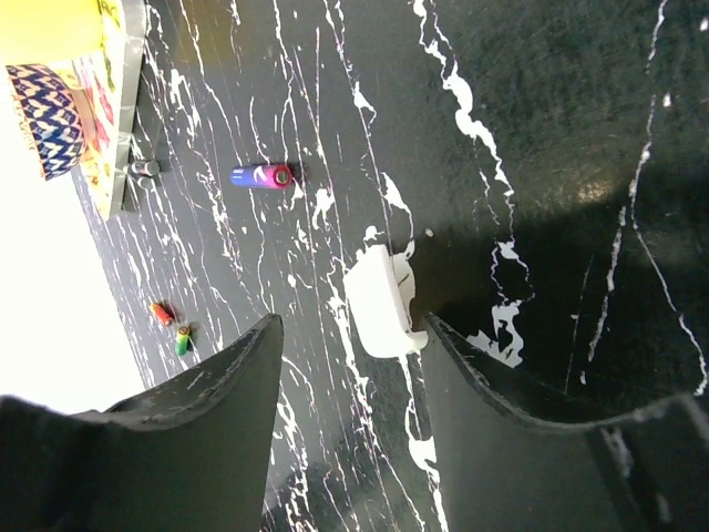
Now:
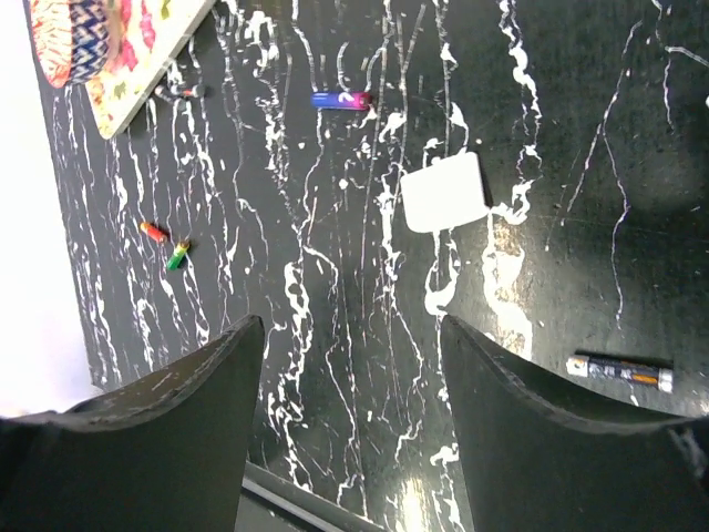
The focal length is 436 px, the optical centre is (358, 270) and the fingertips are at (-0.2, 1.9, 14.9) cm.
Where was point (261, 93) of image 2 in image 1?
[199, 167]
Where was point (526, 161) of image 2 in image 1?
[504, 268]
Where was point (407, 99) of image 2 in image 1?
[329, 169]
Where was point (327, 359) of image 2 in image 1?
[326, 485]
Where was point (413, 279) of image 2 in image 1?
[390, 417]
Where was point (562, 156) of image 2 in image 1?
[563, 264]
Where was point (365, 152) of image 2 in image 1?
[302, 242]
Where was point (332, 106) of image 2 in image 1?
[253, 186]
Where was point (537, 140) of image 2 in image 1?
[515, 233]
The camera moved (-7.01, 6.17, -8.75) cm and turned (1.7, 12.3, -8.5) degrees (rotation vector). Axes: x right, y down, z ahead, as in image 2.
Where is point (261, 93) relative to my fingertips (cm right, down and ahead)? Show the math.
Match in image 1: (199, 167)
Lens distortion: small
Corrected for the turn = (199, 167) rotated by (-1.7, -12.3, 8.5) degrees = (103, 138)
Disparity in x = 103 - 261 = -158 px
Pixels from centre = 103 - 358 = -255 px
Depth = (focal length · move right - pixels from centre · move ahead) / disparity = (436 · (-7.01) - (-255) · (-8.75)) / (-158) = (-3056.36 - 2231.25) / (-158) = -5287.61 / (-158) = 33.5 cm
Right of the camera = (x - centre x) · depth / focal length = (261 - 358) · 33.5 / 436 = -7.5 cm
Down from the camera = (y - centre y) · depth / focal length = (93 - 270) · 33.5 / 436 = -13.6 cm
From the fingertips = (right, down, depth) - fingertips = (-7.5, -13.6, 33.5) - (-0.2, 1.9, 14.9) = (-7.3, -15.5, 18.6) cm
Would the fingertips close on that exact spot? no
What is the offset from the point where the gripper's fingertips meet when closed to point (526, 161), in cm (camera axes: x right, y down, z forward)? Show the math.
Match in image 1: (504, 268)
Lens distortion: small
Corrected for the turn = (504, 268) rotated by (-1.7, -12.3, 8.5) degrees = (404, 295)
Disparity in y = 295 - 161 = 134 px
Pixels from centre = 295 - 270 = 25 px
Depth = (focal length · move down - pixels from centre · move ahead) / disparity = (436 · 6.17 - 25 · (-8.75)) / 134 = (2690.12 - (-218.75)) / 134 = 2908.87 / 134 = 21.7 cm
Right of the camera = (x - centre x) · depth / focal length = (526 - 358) · 21.7 / 436 = 8.4 cm
Down from the camera = (y - centre y) · depth / focal length = (161 - 270) · 21.7 / 436 = -5.4 cm
From the fingertips = (right, down, depth) - fingertips = (8.4, -5.4, 21.7) - (-0.2, 1.9, 14.9) = (8.6, -7.3, 6.8) cm
Would the fingertips close on that exact spot? no
